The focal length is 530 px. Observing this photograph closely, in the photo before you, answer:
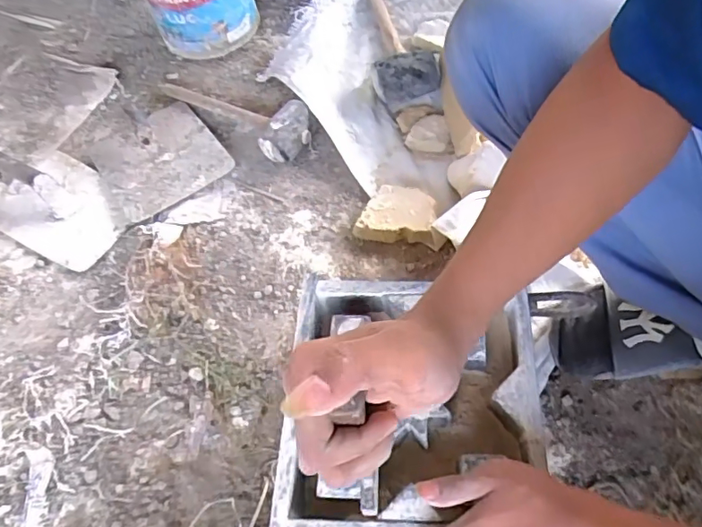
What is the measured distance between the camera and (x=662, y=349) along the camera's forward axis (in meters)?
0.552

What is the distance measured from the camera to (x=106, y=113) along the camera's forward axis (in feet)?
2.928

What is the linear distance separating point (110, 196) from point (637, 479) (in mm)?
757

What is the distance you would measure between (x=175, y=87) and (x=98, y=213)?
0.250 metres

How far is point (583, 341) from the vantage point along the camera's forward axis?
0.596m

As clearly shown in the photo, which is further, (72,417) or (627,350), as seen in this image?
(72,417)

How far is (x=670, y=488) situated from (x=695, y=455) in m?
0.047

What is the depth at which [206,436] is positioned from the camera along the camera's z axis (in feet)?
2.065

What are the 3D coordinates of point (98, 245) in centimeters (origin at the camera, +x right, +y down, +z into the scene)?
(-33.9, -2.9, 75.4)

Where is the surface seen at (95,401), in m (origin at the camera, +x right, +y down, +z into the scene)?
(-0.294, 0.157, 0.665)

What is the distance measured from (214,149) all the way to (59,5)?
1.674ft

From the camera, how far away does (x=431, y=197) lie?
0.713 metres

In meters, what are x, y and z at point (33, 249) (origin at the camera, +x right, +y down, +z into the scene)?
(-0.435, -0.024, 0.775)

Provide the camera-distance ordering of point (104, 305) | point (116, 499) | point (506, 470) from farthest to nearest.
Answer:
point (104, 305) → point (116, 499) → point (506, 470)

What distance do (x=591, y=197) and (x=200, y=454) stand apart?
1.653ft

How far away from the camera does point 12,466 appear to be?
0.628 meters

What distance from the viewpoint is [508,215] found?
326mm

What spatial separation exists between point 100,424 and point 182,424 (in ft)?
0.311

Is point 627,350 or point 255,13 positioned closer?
point 627,350

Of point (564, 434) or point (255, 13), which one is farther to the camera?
point (255, 13)

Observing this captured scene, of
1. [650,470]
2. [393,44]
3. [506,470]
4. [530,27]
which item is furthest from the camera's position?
[393,44]

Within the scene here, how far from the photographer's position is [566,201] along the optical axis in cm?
31.7

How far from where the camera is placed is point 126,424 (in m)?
0.653
